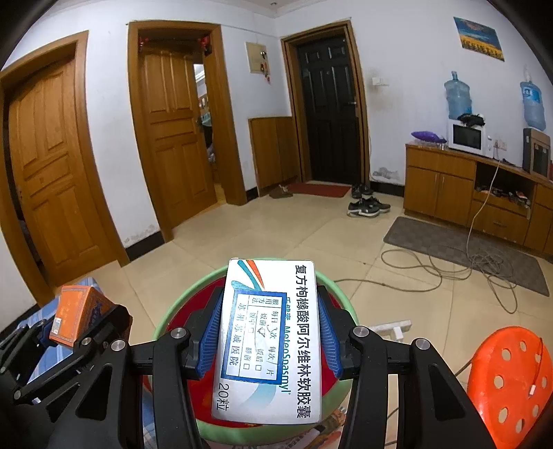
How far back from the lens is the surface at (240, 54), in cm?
165
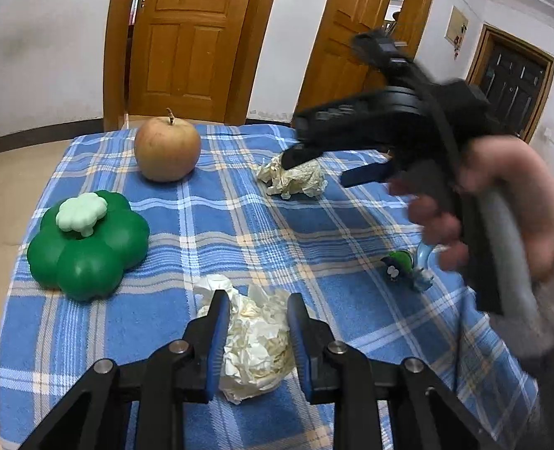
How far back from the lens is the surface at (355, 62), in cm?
195
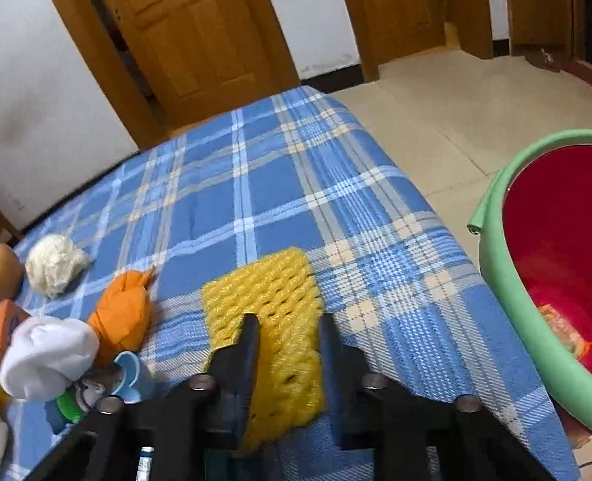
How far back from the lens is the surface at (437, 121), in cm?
113
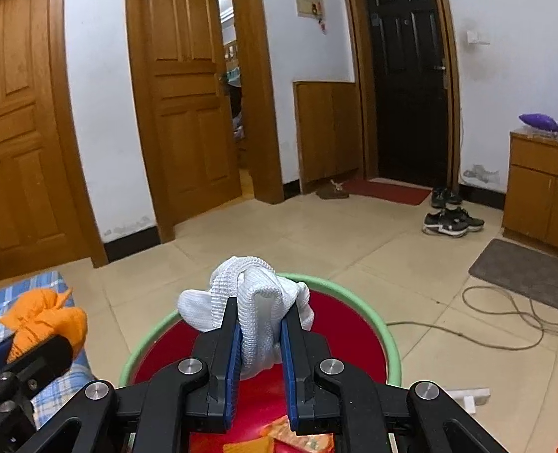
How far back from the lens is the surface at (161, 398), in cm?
6
